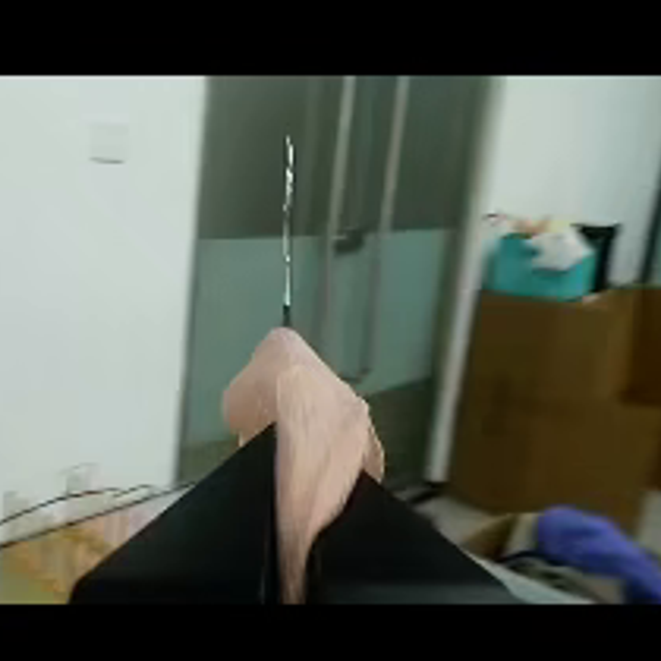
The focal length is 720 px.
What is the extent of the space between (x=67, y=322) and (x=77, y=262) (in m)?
0.095

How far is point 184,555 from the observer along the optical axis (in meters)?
0.101

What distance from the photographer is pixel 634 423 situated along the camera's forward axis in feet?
6.707

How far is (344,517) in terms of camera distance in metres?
0.119

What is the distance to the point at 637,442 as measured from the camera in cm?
204.8

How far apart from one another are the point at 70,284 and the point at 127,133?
251 mm

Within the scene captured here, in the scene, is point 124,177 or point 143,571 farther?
point 124,177

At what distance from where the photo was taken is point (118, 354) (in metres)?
1.206

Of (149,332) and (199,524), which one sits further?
(149,332)

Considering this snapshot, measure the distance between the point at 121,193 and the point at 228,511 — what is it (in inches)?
43.20

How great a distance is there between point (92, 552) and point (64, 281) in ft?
1.404

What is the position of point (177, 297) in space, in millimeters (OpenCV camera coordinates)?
(-272, -59, 1278)

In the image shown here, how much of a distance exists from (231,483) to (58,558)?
108.0 centimetres

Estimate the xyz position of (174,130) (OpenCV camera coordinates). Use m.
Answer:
(-0.255, -0.327, 1.190)

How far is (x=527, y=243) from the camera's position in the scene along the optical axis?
211.3 cm

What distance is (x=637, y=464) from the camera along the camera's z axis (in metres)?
2.052

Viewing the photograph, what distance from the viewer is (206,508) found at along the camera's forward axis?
0.115 metres

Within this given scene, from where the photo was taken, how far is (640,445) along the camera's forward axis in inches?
80.61

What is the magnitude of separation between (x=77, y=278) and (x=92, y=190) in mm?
137

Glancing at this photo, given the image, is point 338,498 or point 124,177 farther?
point 124,177

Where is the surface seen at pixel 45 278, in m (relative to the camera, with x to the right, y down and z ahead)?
(-0.428, -0.079, 1.069)
